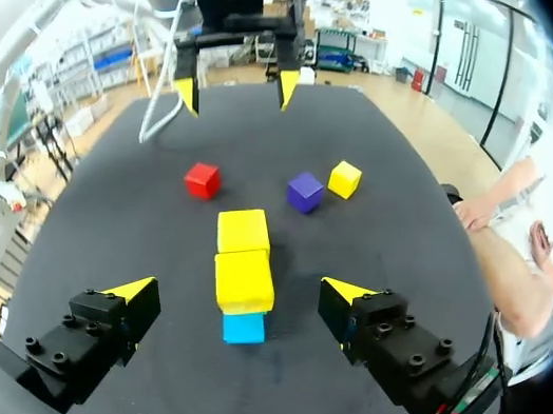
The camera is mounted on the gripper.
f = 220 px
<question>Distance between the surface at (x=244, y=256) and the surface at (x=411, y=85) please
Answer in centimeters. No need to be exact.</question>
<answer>~489 cm</answer>
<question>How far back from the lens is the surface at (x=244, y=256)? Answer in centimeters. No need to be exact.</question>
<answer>~12 cm</answer>
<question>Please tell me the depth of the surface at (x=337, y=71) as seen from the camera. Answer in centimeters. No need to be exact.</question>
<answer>~329 cm</answer>
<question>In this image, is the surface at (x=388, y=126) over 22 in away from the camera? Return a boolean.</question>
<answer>false</answer>
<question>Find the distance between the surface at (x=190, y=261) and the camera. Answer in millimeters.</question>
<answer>~212 mm</answer>
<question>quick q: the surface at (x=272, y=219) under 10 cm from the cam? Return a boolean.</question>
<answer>false</answer>
